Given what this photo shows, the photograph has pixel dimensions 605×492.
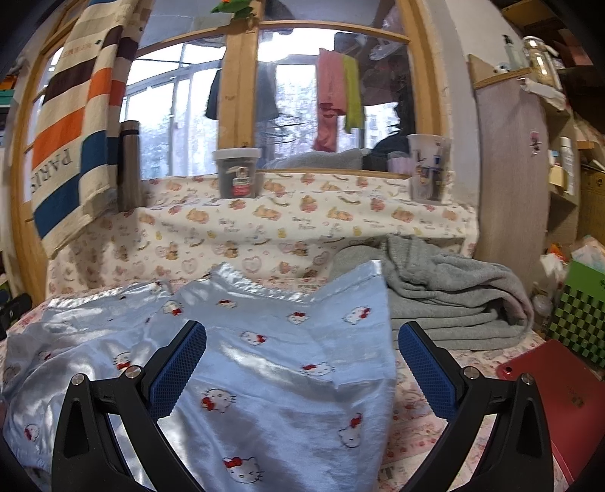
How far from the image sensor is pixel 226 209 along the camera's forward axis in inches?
15.43

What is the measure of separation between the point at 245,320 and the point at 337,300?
0.12 meters

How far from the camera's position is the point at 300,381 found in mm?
189

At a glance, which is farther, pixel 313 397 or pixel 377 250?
pixel 377 250

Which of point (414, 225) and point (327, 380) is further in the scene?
point (414, 225)

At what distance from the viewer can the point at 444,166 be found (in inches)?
16.43

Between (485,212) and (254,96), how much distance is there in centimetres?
63.7

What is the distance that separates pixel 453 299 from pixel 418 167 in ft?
1.06

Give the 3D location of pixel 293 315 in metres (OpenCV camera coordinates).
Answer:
(-0.013, 0.084, 0.310)

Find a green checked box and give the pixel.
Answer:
(582, 303)

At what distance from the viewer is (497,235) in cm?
37.9

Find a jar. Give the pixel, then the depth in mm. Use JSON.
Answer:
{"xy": [238, 172], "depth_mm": 419}

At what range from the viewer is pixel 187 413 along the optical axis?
0.14 meters

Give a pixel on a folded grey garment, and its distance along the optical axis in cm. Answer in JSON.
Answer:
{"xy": [446, 303], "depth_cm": 25.8}

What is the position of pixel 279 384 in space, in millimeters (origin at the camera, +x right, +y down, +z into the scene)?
(-21, 120, 188)

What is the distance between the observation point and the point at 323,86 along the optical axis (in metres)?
0.82

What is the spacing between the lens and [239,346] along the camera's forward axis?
0.23 meters

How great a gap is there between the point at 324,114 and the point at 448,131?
1.855ft

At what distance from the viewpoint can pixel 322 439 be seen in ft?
0.44

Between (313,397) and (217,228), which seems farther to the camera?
(217,228)
